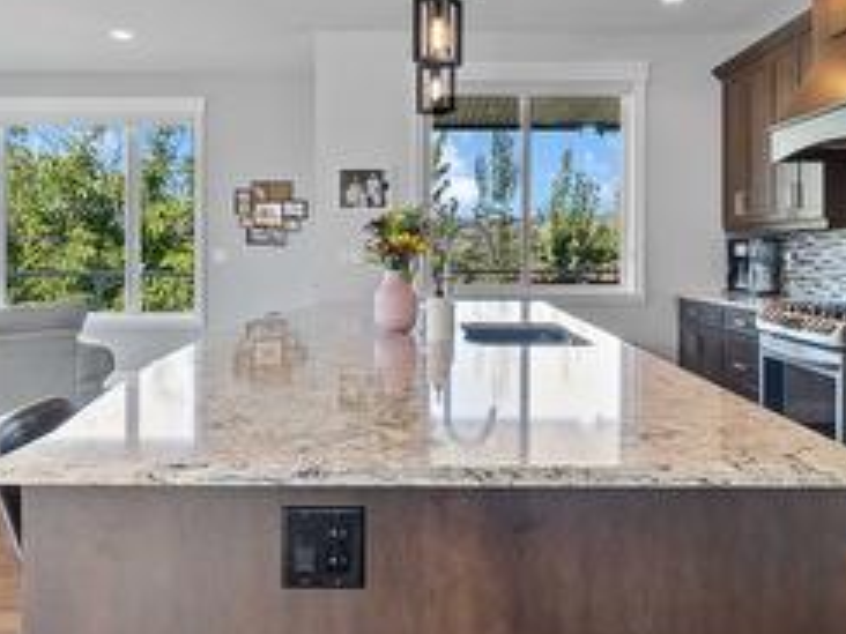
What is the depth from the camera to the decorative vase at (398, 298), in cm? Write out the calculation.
Edge pixels: (393, 269), (393, 335)
Real size across the line of sight ~ 20.4 cm
Size in pixels = 335 - 269 = 66 px
Focal length ~ 870 px
Depth = focal length * real size / size in pixels = 870 * 20.4 / 66 = 268.9 cm
